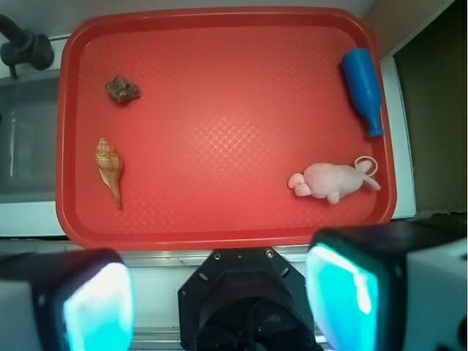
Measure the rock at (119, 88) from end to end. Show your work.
Physical span: about 3.8 cm
Opposite edges: (108, 83), (138, 98)
Span in pixels = sqrt((138 - 108)^2 + (98 - 83)^2) = 34 px
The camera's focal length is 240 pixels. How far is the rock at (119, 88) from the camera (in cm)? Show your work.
Distance = focal length * physical span / span in pixels = 240 * 3.8 / 34 = 26.8 cm
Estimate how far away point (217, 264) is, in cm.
26.9
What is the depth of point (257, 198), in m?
0.291
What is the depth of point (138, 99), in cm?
29.9
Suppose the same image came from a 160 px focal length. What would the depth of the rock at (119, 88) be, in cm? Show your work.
Distance = focal length * physical span / span in pixels = 160 * 3.8 / 34 = 17.9 cm
